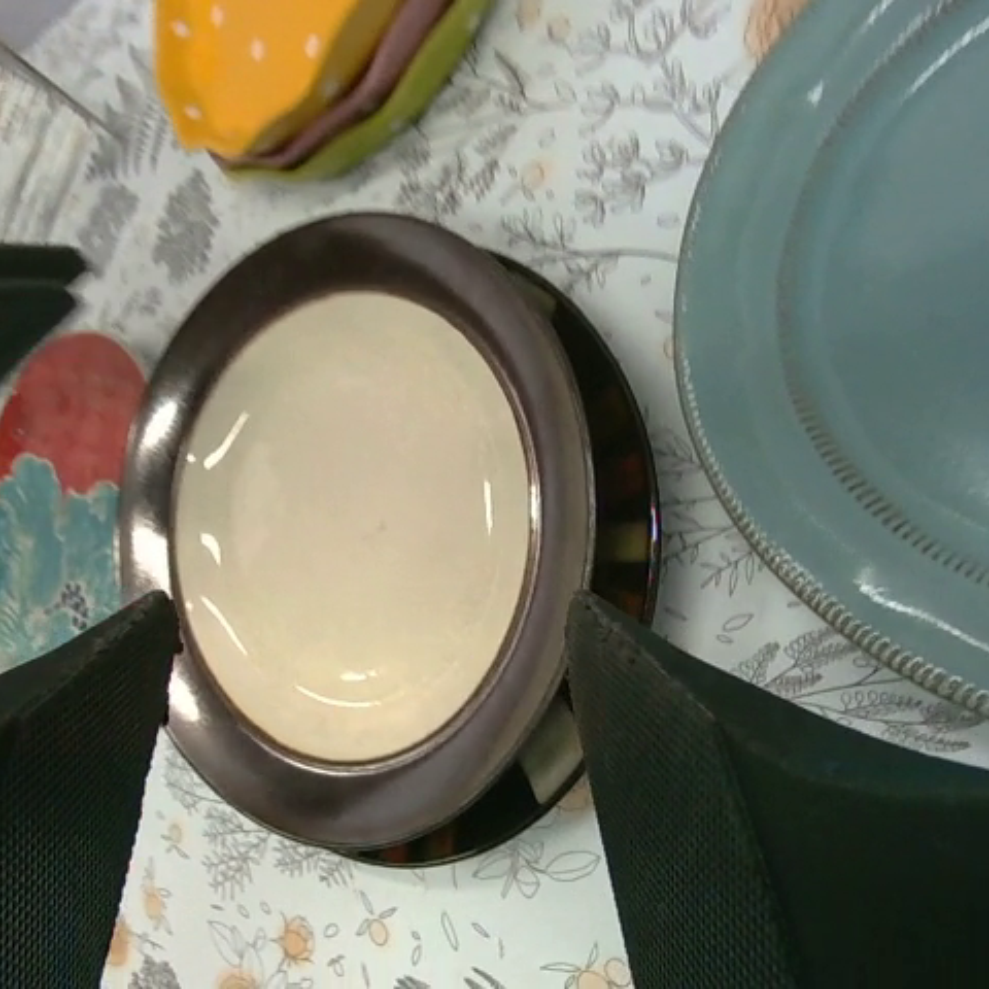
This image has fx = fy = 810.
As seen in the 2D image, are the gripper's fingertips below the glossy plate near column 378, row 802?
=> no
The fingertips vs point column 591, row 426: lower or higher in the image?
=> lower
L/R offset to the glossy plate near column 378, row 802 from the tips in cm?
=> right 0.2 centimeters
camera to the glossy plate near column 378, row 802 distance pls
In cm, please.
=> 27.1 centimeters
